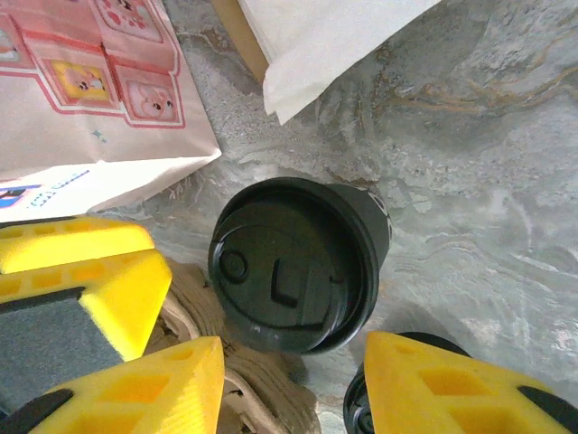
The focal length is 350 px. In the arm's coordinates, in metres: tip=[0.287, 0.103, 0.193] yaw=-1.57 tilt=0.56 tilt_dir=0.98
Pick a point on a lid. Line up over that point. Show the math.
Lid: pixel (284, 279)
Where the gripper would land: (368, 275)
Offset right in the picture ~ -0.035 m
Offset up in the picture ~ -0.002 m
Picture right, in the arm's axes = (cos(yaw), sin(yaw)) = (cos(-1.57), sin(-1.57)) = (0.001, -1.000)
Picture up, in the arm's axes = (-sin(yaw), cos(yaw)) = (1.000, 0.001)
Move = offset right * picture right + offset up * picture up = -0.035 * (0.001, -1.000) + (-0.002) * (1.000, 0.001) = (-0.002, 0.035) m
Goal = tip + move = (0.287, 0.103) + (-0.002, 0.035) = (0.285, 0.138) m
Distance to move = sqrt((-0.002)**2 + 0.035**2) = 0.035 m
Lined up before moving (within 0.02 m)? 0.035 >= 0.02, so no
